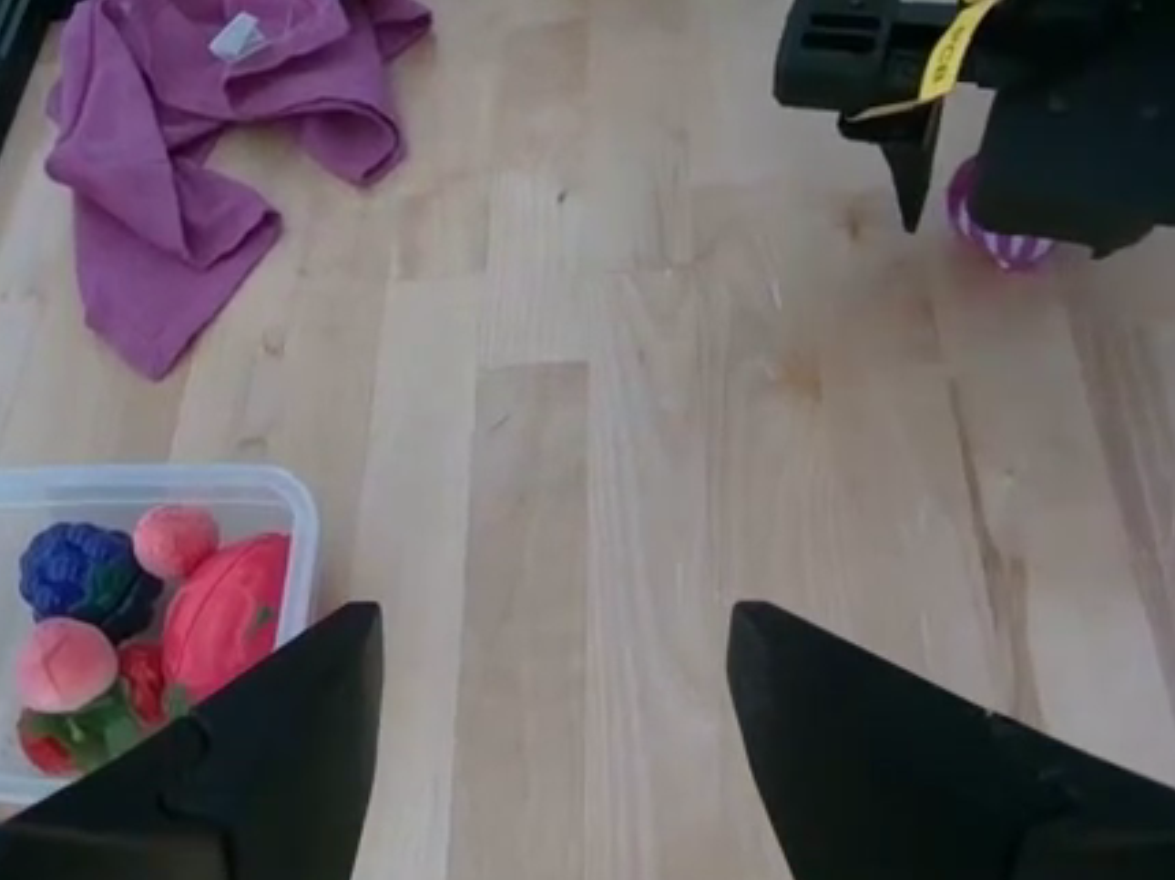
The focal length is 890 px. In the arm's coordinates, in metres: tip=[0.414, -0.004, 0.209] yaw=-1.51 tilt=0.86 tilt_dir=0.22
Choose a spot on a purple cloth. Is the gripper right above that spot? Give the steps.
Purple cloth: at (176, 225)
Spot straight below the gripper: (635, 853)
Gap right in the picture ≈ -0.200 m
Gap up in the picture ≈ 0.292 m
Picture right, in the arm's axes = (cos(yaw), sin(yaw)) = (cos(-1.51), sin(-1.51)) = (0.061, -0.998)
Picture up, in the arm's axes = (-sin(yaw), cos(yaw)) = (0.998, 0.061)
Move = gap right × picture right + gap up × picture up = -0.200 × (0.061, -0.998) + 0.292 × (0.998, 0.061) = (0.279, 0.217) m
New position = tip + move = (0.414, -0.004) + (0.279, 0.217) = (0.693, 0.213) m
Distance to move = √(0.279² + 0.217²) = 0.353 m
Lined up (within 0.02 m)? 0.353 ≥ 0.02, so no
